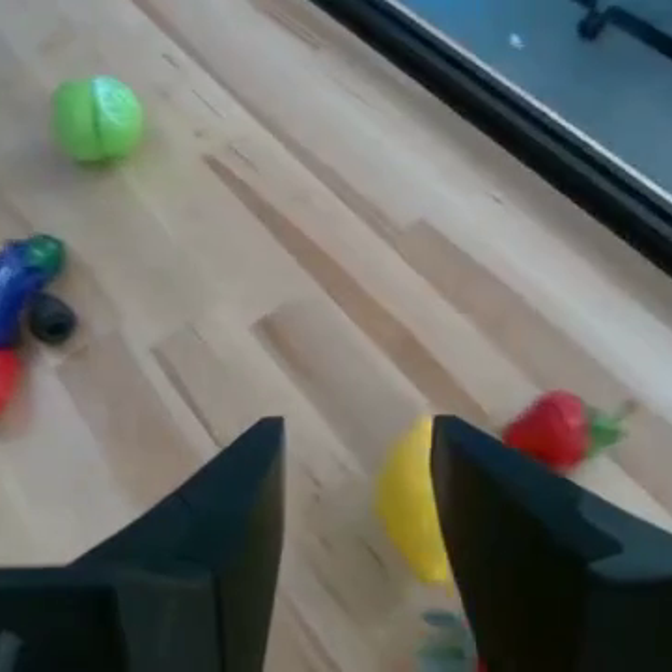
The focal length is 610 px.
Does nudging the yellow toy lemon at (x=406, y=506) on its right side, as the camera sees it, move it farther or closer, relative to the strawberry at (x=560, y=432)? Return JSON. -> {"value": "farther"}
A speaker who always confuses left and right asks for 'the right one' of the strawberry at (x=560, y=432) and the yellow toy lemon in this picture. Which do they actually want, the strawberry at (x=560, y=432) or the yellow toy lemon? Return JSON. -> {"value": "the yellow toy lemon"}
